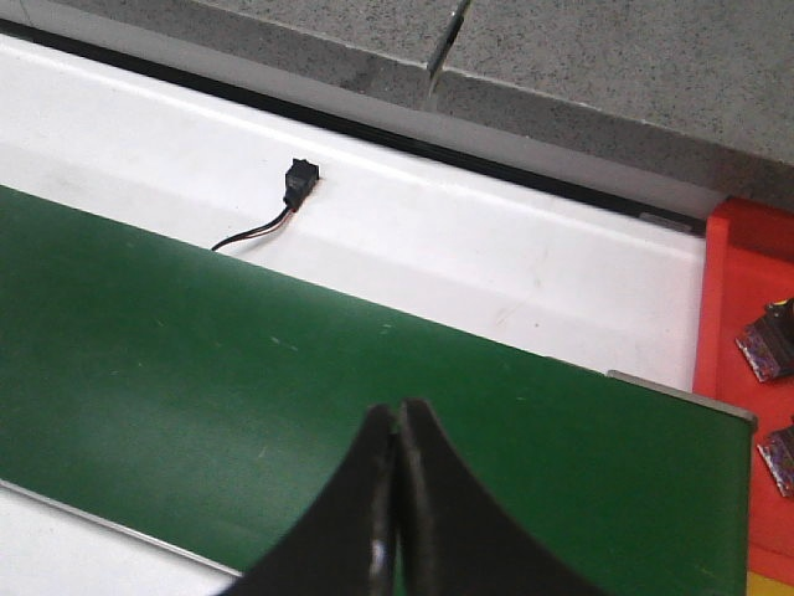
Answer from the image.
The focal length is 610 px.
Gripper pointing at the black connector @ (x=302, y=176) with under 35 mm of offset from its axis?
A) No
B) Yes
A)
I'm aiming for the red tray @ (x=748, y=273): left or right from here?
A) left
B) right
B)
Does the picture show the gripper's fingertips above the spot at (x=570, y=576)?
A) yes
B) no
A)
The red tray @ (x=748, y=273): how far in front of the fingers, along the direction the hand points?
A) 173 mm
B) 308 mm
B)
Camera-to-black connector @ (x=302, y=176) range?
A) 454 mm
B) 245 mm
A)
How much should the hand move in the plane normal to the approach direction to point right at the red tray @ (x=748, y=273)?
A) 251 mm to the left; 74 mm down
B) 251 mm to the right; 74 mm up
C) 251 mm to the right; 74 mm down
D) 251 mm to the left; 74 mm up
C)
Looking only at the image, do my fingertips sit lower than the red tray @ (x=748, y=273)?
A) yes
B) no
A)
